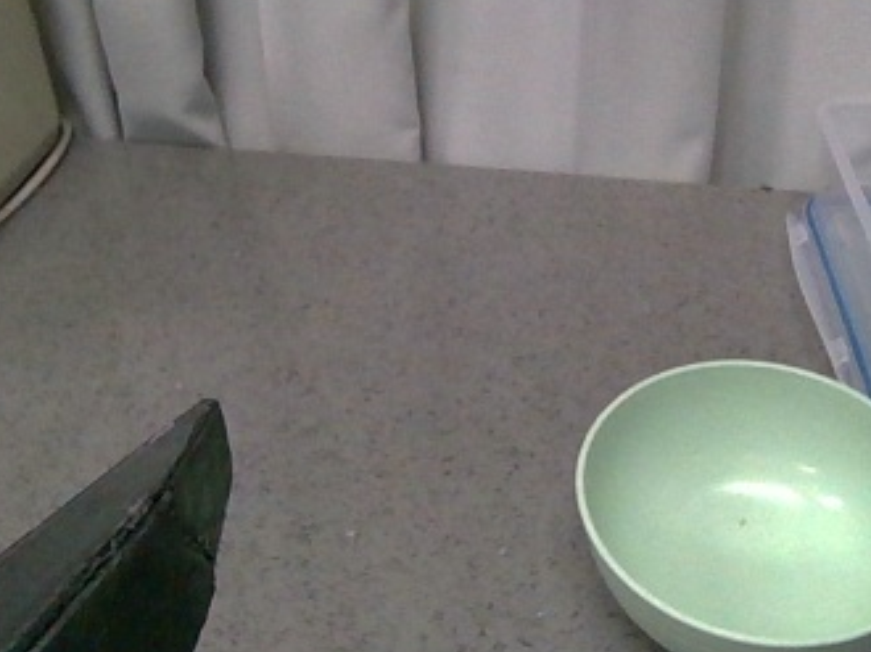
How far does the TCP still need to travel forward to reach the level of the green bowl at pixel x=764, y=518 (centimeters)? Around 23.1 centimeters forward.
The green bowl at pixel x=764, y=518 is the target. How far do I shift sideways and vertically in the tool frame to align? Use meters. Shift 0.077 meters right and 0.264 meters down.
